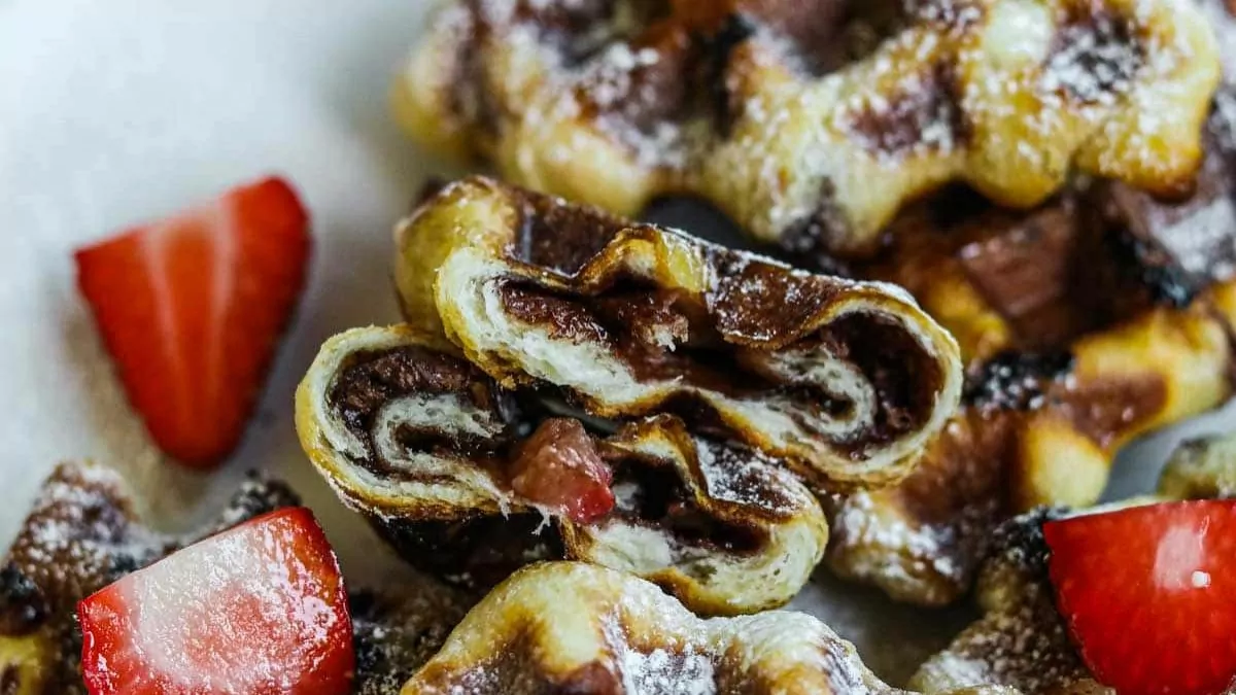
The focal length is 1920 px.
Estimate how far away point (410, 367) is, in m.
0.217
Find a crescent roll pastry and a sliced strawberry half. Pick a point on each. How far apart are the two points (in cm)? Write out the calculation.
Crescent roll pastry: pixel (678, 332), depth: about 21.6 cm
Sliced strawberry half: pixel (199, 312), depth: about 27.3 cm
Difference in the image plane: about 6.6 cm
Depth difference = 27.3 - 21.6 = 5.7 cm
Straight-line distance = sqrt(difference in the image plane^2 + depth difference^2) = sqrt(6.6^2 + 5.7^2) = 8.7 cm
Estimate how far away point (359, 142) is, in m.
0.293
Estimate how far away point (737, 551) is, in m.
0.219
